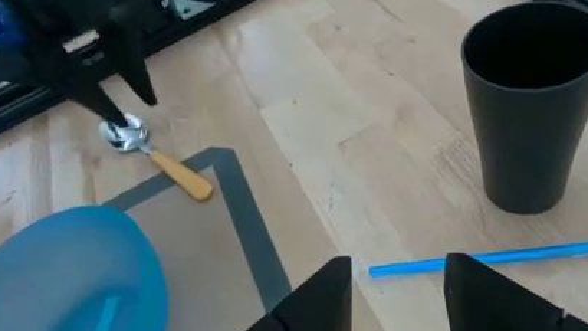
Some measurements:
ok so the point at <536, 112> and the point at <189, 252>, which one is further away from the camera in this shot
[a] the point at <189, 252> [b] the point at <536, 112>
[a]
How much further from the lens than the point at <130, 46> is the point at <72, 160>?
[a] 22.2 cm [b] 63.4 cm [c] 37.5 cm [d] 13.1 cm
[d]
Work out how far the point at <10, 249> is from the camera's viewpoint.
[a] 39.1 cm [b] 84.3 cm
[a]
distance from camera to the point at <104, 282>?
[a] 11.4 cm [b] 21.6 cm [c] 6.0 cm [d] 41.1 cm
[d]
The point at <394, 291> — depth?
[a] 58.2 cm [b] 31.9 cm
[b]
